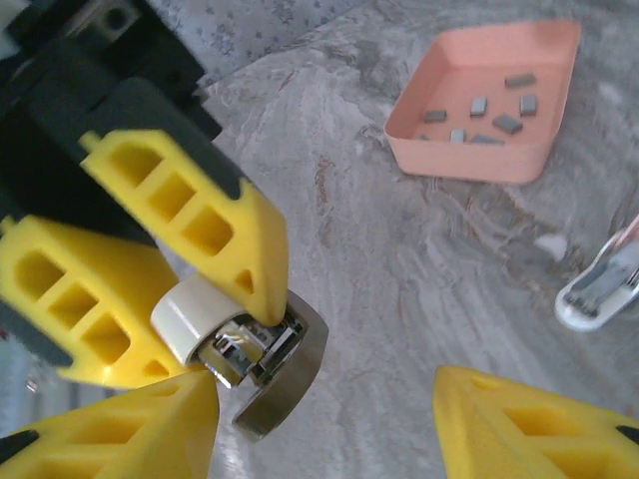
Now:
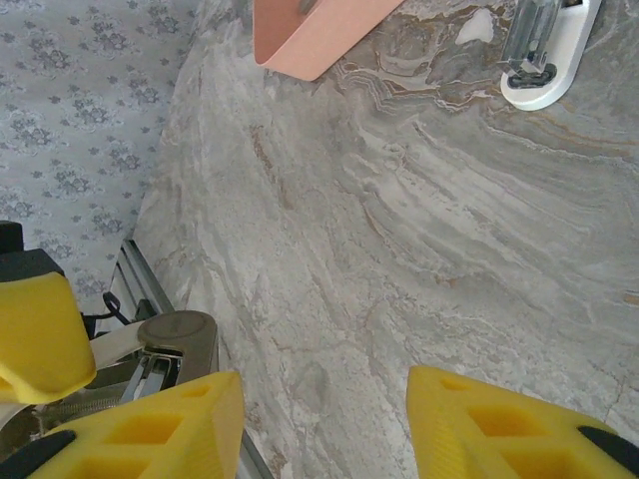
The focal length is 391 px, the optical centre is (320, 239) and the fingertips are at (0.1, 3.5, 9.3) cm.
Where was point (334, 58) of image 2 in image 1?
[435, 174]
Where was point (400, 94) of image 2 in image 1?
[474, 240]
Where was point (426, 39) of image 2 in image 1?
[514, 221]
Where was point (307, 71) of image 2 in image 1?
[410, 165]
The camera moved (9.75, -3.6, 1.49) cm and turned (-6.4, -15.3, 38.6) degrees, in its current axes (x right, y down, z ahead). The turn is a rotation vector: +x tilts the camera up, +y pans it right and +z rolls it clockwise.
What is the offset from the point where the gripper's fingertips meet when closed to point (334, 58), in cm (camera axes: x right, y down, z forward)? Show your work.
Same point in image 1: (435, 174)
Lens distortion: small
Corrected for the turn = (435, 174) rotated by (6.4, 15.3, -38.6) degrees = (465, 18)
Disparity in x = 465 − 334 = 131 px
Pixels from centre = 465 − 320 = 145 px
Depth = (focal length × move right − pixels from centre × move ahead) ÷ disparity = (391 × 9.75 − 145 × 1.49) ÷ 131 = (3812.25 − 216.05) ÷ 131 = 3596.2 ÷ 131 = 27.5 cm
Right of the camera = (x − centre x) × depth ÷ focal length = (334 − 320) × 27.5 ÷ 391 = 1.0 cm
Down from the camera = (y − centre y) × depth ÷ focal length = (58 − 239) × 27.5 ÷ 391 = -12.7 cm
Offset = (right, down, depth) − fingertips = (1.0, -12.7, 27.5) − (0.1, 3.5, 9.3) = (0.9, -16.2, 18.2) cm
Between the fingers? no
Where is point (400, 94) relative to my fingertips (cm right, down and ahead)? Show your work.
Same point in image 1: (474, 240)
Lens distortion: small
Corrected for the turn = (474, 240) rotated by (6.4, 15.3, -38.6) degrees = (552, 45)
Disparity in x = 552 − 400 = 152 px
Pixels from centre = 552 − 320 = 232 px
Depth = (focal length × move right − pixels from centre × move ahead) ÷ disparity = (391 × 9.75 − 232 × 1.49) ÷ 152 = (3812.25 − 345.68) ÷ 152 = 3466.57 ÷ 152 = 22.8 cm
Right of the camera = (x − centre x) × depth ÷ focal length = (400 − 320) × 22.8 ÷ 391 = 4.7 cm
Down from the camera = (y − centre y) × depth ÷ focal length = (94 − 239) × 22.8 ÷ 391 = -8.5 cm
Offset = (right, down, depth) − fingertips = (4.7, -8.5, 22.8) − (0.1, 3.5, 9.3) = (4.6, -12.0, 13.5) cm
Between the fingers? no
